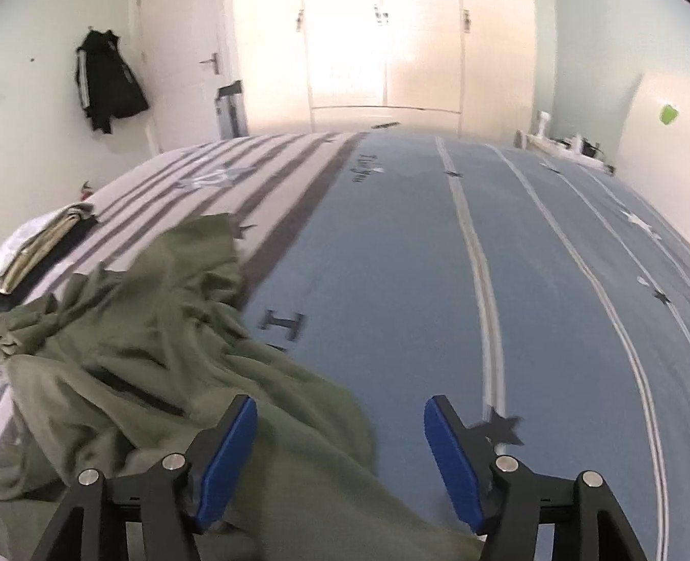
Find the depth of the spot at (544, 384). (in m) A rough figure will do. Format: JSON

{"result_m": 0.21}

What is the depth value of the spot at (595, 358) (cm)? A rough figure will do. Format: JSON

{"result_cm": 22}

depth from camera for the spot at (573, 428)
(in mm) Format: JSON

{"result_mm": 172}

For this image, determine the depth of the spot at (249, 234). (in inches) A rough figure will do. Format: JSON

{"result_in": 16}

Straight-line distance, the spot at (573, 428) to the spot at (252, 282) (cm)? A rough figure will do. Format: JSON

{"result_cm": 32}

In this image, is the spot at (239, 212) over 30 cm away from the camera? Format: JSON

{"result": true}

